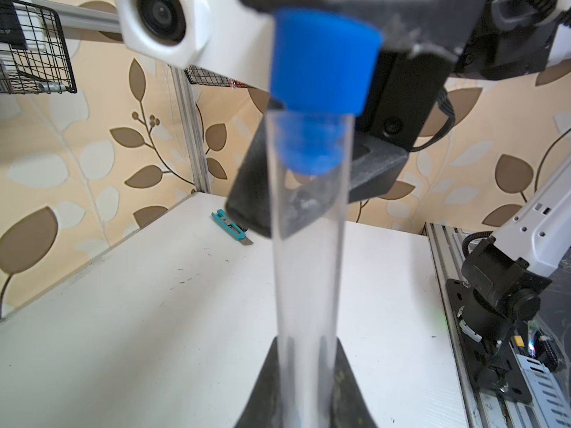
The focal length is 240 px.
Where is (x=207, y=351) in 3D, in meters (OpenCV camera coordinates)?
(-0.113, 0.192, 0.368)

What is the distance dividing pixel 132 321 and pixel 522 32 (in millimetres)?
559

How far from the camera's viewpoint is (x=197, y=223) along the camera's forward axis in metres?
0.654

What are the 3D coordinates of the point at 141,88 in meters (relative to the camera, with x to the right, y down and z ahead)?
(-0.345, -0.284, 0.614)

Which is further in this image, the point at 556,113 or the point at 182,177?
the point at 182,177

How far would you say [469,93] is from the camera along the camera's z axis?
479 millimetres

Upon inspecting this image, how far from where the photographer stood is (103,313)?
1.420ft

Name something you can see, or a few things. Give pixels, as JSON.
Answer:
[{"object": "test tube", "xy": [309, 259]}]

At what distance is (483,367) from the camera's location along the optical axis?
0.311 meters

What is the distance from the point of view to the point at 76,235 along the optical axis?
0.535 meters

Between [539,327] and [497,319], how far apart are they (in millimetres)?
126

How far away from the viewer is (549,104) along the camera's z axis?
1.427ft

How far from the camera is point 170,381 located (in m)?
0.338

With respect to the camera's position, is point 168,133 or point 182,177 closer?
point 168,133

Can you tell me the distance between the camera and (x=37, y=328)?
0.417 metres

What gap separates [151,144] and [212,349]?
0.521 m

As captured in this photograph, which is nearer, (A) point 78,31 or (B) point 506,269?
(B) point 506,269

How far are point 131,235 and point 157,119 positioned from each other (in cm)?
29.0
